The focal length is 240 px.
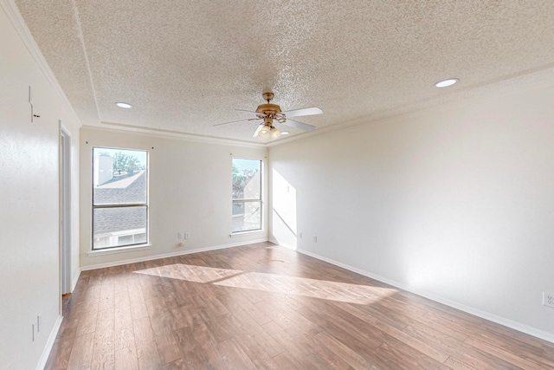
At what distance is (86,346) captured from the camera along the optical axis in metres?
2.14

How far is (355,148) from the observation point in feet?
13.4

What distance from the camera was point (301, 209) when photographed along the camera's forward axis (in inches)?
204

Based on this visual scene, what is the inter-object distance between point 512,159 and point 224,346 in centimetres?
346

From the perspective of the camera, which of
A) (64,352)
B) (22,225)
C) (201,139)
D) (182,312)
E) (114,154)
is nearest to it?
(22,225)

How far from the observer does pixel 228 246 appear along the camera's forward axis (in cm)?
557

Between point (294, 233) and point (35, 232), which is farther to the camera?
point (294, 233)

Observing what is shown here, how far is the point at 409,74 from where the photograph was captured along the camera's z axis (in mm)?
2229

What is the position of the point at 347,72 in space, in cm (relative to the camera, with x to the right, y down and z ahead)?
(66, -105, 220)

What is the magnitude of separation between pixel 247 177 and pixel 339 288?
3557 millimetres

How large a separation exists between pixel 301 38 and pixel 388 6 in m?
0.57

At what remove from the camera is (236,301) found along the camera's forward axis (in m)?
2.99

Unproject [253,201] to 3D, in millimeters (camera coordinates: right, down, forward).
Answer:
(-621, 429, 6148)

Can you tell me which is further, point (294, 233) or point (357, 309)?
point (294, 233)

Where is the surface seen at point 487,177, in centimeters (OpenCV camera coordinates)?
(237, -9, 265)

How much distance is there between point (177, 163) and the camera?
4.92m

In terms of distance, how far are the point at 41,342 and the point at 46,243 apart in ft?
2.59

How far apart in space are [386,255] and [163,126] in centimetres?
434

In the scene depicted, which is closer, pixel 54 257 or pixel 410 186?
pixel 54 257

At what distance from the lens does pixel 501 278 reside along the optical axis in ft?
8.35

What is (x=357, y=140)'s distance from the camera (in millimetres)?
4047

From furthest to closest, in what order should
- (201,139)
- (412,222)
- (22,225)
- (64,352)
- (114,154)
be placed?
1. (201,139)
2. (114,154)
3. (412,222)
4. (64,352)
5. (22,225)

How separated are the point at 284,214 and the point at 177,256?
249 cm
